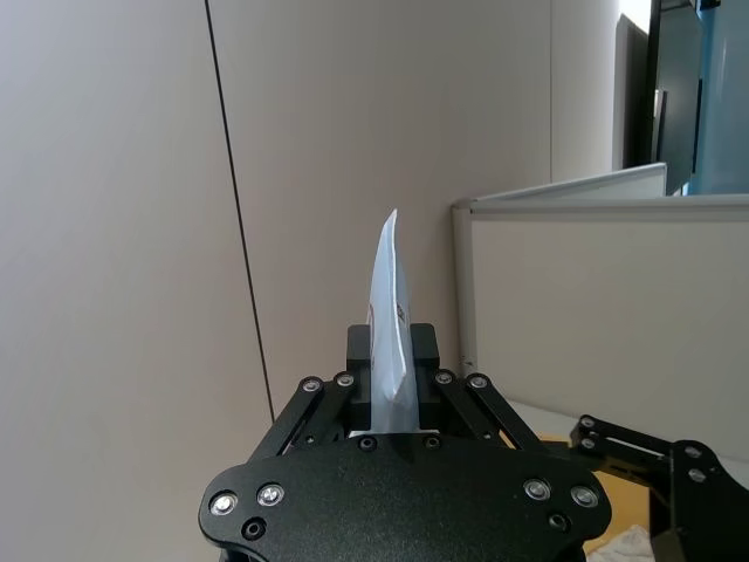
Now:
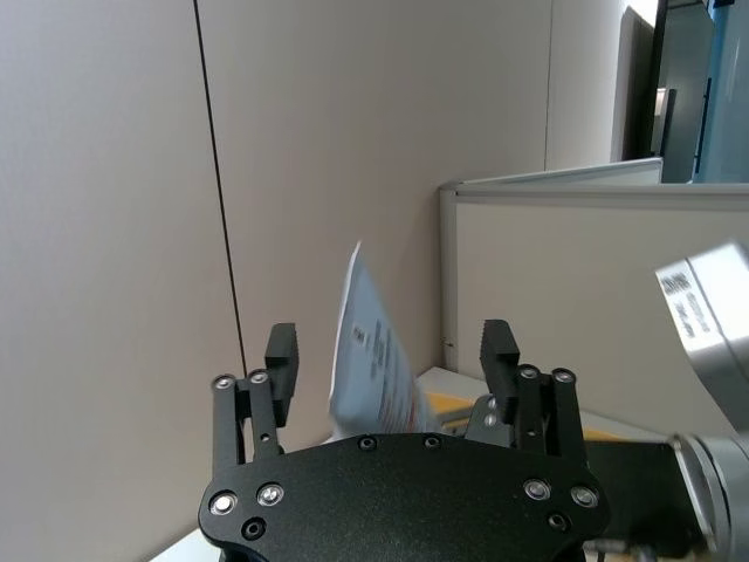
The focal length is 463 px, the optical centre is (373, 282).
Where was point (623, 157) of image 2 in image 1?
[624, 162]
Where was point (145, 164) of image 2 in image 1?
[165, 202]
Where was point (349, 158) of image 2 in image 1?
[363, 182]
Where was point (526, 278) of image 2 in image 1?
[544, 293]
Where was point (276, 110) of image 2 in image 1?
[292, 139]
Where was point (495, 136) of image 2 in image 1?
[502, 150]
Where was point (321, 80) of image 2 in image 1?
[334, 105]
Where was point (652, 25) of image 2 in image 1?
[645, 30]
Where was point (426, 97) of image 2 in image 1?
[435, 116]
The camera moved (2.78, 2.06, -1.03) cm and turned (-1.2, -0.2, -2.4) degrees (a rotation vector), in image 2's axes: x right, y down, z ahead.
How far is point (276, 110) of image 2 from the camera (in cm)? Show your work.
Match in image 1: (292, 139)
Lens distortion: small
Corrected for the turn = (292, 139) rotated by (1.2, 0.2, 2.4) degrees = (299, 125)
Parallax in x = 299 − 276 = 23 px
Pixels from centre = 299 − 373 = -74 px
Depth = (focal length × move right − pixels from centre × move ahead) ÷ parallax = (463 × 2.78 − (-74) × (-1.03)) ÷ 23 = (1287.14 − 76.22) ÷ 23 = 1210.92 ÷ 23 = 52.6 cm
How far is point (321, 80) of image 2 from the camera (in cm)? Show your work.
Match in image 1: (334, 105)
Lens distortion: small
Corrected for the turn = (334, 105) rotated by (1.2, 0.2, 2.4) degrees = (343, 92)
Parallax in x = 343 − 321 = 22 px
Pixels from centre = 343 − 373 = -30 px
Depth = (focal length × move right − pixels from centre × move ahead) ÷ parallax = (463 × 2.78 − (-30) × (-1.03)) ÷ 22 = (1287.14 − 30.9) ÷ 22 = 1256.24 ÷ 22 = 57.1 cm
